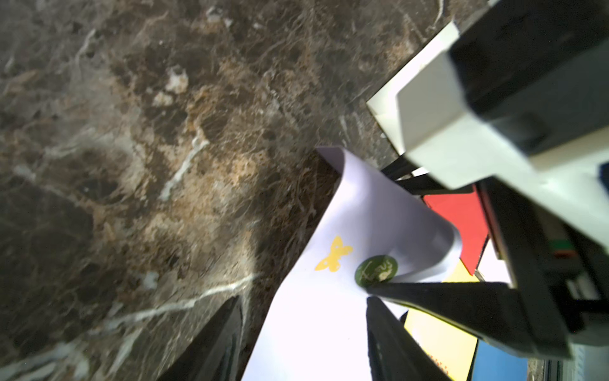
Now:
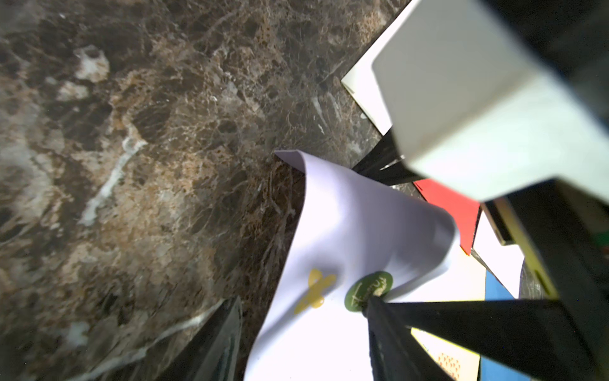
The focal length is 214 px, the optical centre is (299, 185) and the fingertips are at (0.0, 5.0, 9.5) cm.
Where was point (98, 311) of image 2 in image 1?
[165, 265]
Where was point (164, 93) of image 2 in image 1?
[224, 104]
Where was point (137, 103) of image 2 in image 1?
[204, 111]
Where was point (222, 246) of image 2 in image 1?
[256, 231]
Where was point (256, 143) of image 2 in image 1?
[290, 151]
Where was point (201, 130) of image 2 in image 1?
[249, 136]
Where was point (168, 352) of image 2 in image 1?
[209, 307]
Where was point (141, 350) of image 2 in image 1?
[191, 301]
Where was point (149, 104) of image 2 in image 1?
[213, 113]
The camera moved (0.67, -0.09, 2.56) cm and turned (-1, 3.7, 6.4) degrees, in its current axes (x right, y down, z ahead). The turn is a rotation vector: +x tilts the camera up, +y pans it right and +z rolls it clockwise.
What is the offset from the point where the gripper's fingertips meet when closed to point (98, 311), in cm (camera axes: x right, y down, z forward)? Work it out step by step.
In image 1: (165, 265)
Lens distortion: small
Corrected for the turn = (165, 265) rotated by (1, -3.7, -6.4) degrees = (156, 280)
Disparity in x = 156 − 98 = 58 px
Pixels from centre = 156 − 299 = -143 px
Depth = (focal length × move right − pixels from centre × move ahead) ÷ disparity = (214 × 0.67 − (-143) × 2.56) ÷ 58 = (143.38 − (-366.08)) ÷ 58 = 509.46 ÷ 58 = 8.8 cm
Right of the camera ≈ -8.3 cm
Down from the camera ≈ 4.9 cm
From the fingertips = (right, down, depth) − fingertips = (-8.3, 4.9, 8.8) − (0.0, 5.0, 9.5) = (-8.3, -0.1, -0.7) cm
Between the fingers? no
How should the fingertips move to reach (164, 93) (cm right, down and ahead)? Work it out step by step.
In image 1: (224, 104)
Lens distortion: small
Corrected for the turn = (224, 104) rotated by (1, -3.7, -6.4) degrees = (198, 107)
Disparity in x = 198 − 164 = 34 px
Pixels from centre = 198 − 299 = -101 px
Depth = (focal length × move right − pixels from centre × move ahead) ÷ disparity = (214 × 0.67 − (-101) × 2.56) ÷ 34 = (143.38 − (-258.56)) ÷ 34 = 401.94 ÷ 34 = 11.8 cm
Right of the camera ≈ -7.4 cm
Down from the camera ≈ -4.7 cm
From the fingertips = (right, down, depth) − fingertips = (-7.4, -4.7, 11.8) − (0.0, 5.0, 9.5) = (-7.4, -9.7, 2.3) cm
Between the fingers? no
